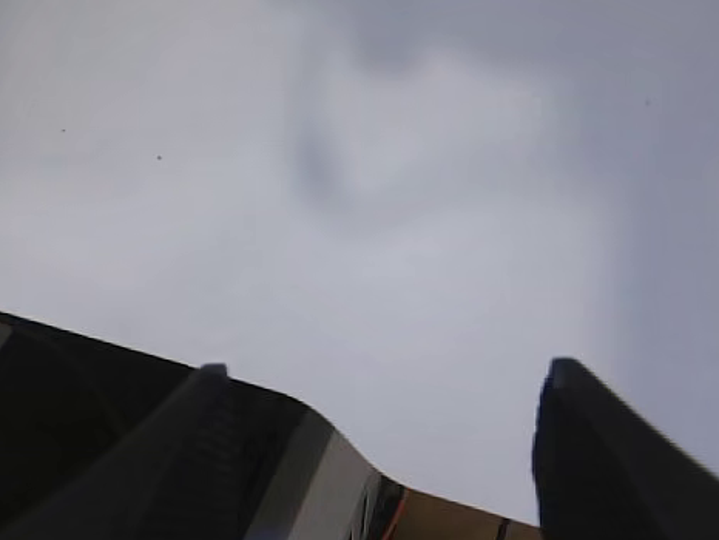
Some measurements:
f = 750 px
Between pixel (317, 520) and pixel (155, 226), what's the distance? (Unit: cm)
48.1 centimeters

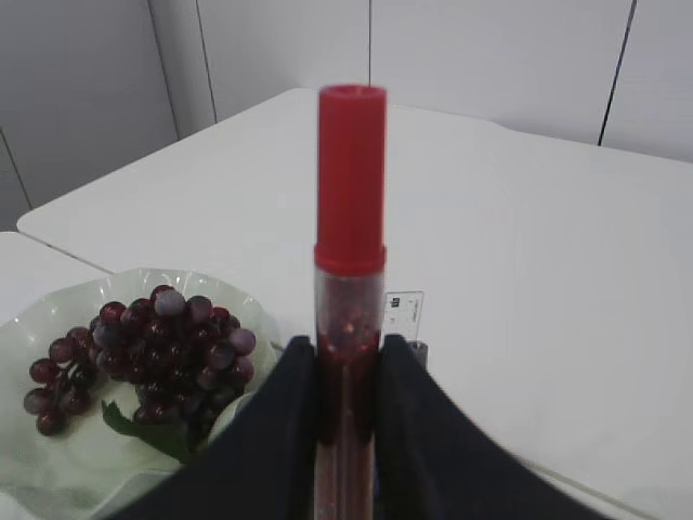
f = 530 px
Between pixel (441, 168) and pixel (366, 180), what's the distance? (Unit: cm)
66.4 centimeters

